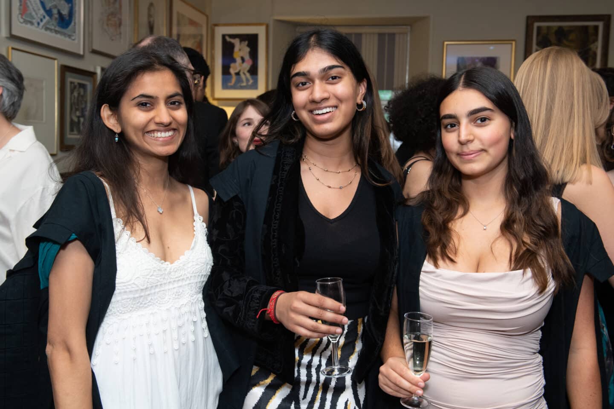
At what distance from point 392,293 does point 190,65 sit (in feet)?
5.69

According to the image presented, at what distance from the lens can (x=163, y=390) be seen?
163 cm

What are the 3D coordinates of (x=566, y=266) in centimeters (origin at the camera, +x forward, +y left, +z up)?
(171, -83, -20)

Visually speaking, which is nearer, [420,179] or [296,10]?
[420,179]

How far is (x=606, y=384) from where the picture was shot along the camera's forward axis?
202 cm

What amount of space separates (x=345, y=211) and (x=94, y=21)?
137 inches

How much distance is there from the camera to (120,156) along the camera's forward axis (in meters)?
1.71

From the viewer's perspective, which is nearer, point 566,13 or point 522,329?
point 522,329

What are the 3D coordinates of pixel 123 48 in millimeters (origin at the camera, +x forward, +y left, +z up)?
(4906, 1664, 1416)

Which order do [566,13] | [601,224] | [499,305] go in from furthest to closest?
1. [566,13]
2. [601,224]
3. [499,305]

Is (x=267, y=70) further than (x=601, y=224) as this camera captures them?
Yes

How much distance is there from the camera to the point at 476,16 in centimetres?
713

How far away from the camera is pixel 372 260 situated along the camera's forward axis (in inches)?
71.1

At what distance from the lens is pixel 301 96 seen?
183cm

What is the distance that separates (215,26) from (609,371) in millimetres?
6392

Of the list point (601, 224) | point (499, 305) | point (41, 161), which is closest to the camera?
point (499, 305)

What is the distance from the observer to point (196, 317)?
174cm

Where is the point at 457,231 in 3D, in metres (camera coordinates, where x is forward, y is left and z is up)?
(1.83, -0.51, -0.09)

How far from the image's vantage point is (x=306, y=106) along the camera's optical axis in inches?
72.0

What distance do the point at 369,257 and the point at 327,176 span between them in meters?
0.34

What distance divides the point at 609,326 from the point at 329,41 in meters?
1.81

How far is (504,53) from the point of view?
7.09 m

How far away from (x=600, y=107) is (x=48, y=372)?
91.8 inches
